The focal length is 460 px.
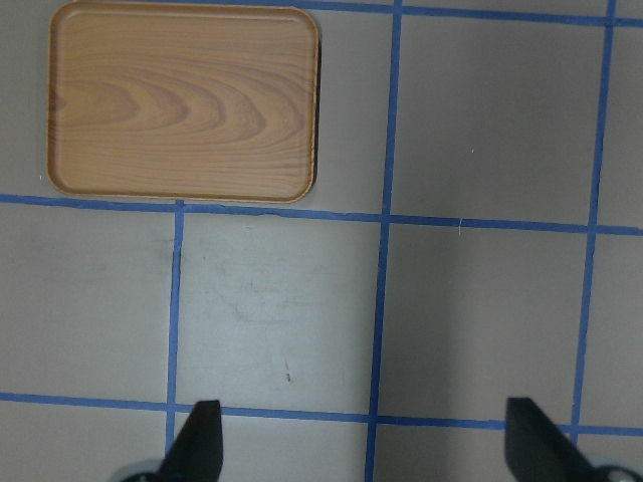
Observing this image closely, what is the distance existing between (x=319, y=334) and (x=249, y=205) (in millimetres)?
173

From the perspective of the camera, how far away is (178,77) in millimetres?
534

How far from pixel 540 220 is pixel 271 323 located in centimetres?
33.5

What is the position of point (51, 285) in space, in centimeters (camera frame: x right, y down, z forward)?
(-32.4, 5.4, 54.7)

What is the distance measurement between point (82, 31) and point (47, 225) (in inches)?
8.97

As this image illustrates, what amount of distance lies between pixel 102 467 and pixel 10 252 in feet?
0.916

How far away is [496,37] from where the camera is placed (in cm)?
53.1

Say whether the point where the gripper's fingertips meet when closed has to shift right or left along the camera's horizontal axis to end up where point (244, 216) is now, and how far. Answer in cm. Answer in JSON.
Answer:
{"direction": "left", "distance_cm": 10.7}

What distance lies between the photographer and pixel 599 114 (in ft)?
1.752

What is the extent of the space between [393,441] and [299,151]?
36.0 cm

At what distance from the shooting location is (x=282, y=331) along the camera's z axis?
1.796 feet

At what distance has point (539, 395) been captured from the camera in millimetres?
549

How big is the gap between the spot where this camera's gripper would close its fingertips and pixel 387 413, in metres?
0.421

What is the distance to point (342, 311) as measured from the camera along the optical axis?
546mm

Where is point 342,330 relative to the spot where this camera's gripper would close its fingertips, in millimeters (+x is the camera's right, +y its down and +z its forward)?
(7, 48, 387)

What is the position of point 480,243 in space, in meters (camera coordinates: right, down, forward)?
(0.180, 0.004, 0.541)

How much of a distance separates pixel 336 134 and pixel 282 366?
279 millimetres

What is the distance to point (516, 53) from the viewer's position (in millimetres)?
532

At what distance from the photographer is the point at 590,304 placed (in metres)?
0.543

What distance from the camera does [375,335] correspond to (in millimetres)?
547

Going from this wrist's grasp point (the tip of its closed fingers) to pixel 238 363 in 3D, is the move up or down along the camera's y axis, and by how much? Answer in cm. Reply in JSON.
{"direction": "down", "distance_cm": 8.7}

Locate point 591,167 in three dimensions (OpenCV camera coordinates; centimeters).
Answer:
(30.7, -8.4, 53.7)
